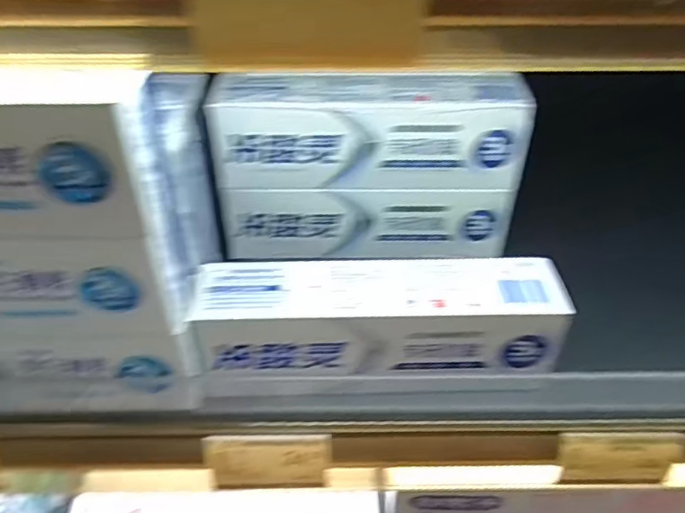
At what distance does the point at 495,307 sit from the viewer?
285 millimetres

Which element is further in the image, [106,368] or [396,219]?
[396,219]

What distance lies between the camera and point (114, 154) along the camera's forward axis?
0.680 ft

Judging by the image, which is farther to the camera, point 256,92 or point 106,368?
point 256,92

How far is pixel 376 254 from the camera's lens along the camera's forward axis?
40.0 centimetres

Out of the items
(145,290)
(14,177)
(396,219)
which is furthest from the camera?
(396,219)

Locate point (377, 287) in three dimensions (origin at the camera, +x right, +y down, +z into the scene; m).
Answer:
(0.018, 0.016, 0.295)

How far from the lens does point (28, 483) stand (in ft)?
1.661

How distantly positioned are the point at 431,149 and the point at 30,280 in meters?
0.230

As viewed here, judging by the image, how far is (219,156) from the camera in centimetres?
35.3

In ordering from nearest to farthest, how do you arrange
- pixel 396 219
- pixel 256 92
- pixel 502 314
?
pixel 502 314 → pixel 256 92 → pixel 396 219

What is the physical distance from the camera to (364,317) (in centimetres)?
28.0

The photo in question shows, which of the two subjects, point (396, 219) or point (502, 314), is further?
point (396, 219)

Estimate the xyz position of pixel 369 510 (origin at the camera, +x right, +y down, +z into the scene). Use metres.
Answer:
(0.020, 0.191, 0.425)

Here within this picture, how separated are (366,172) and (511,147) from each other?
91mm

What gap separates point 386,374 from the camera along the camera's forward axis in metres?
0.312

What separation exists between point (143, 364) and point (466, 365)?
0.170 m

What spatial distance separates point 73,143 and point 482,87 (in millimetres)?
239

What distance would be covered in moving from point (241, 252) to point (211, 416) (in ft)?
0.401

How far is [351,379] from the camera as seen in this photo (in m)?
0.316

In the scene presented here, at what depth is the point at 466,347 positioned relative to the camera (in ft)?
0.973

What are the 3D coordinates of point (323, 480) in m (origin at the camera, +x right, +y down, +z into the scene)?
(-0.011, 0.125, 0.314)
